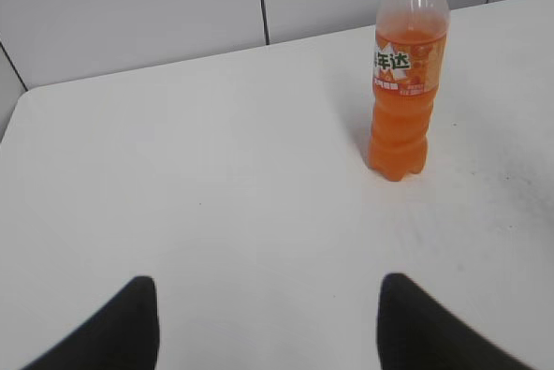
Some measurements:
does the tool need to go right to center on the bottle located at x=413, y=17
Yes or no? Yes
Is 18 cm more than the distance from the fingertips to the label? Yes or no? No
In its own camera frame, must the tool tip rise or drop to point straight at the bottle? Up
